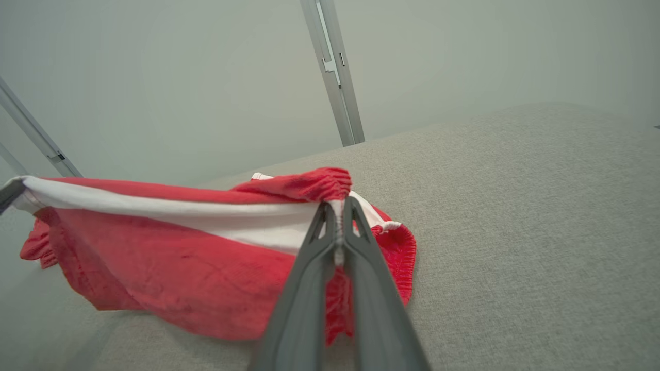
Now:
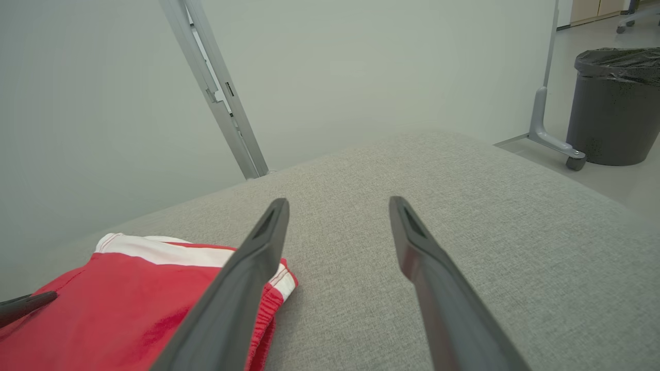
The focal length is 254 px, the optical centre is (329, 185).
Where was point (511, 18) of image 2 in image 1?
out of view
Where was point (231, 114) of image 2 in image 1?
[339, 85]
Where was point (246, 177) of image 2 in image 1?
[344, 145]
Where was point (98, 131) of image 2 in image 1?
[229, 93]
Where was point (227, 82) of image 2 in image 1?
[339, 53]
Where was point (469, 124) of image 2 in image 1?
[598, 107]
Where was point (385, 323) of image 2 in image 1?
[532, 262]
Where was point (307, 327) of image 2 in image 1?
[450, 255]
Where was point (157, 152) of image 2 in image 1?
[272, 115]
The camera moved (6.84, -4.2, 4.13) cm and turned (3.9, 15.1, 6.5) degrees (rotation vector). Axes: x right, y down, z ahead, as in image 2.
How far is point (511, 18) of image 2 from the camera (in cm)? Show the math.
In image 1: out of view, so can't triangulate
Estimated depth ~ 70.2 cm
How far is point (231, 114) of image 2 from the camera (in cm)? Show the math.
In image 1: (339, 85)
Lens distortion: small
With the camera's turn undone = (339, 85) rotated by (-3.9, -15.1, -6.5) degrees = (261, 105)
Disparity in x = 261 - 231 = 30 px
Pixels from centre = 261 - 329 = -68 px
Depth = (focal length * move right - pixels from centre * move ahead) / disparity = (254 * 6.84 - (-68) * 4.13) / 30 = (1737.36 - (-280.84)) / 30 = 2018.2 / 30 = 67.3 cm
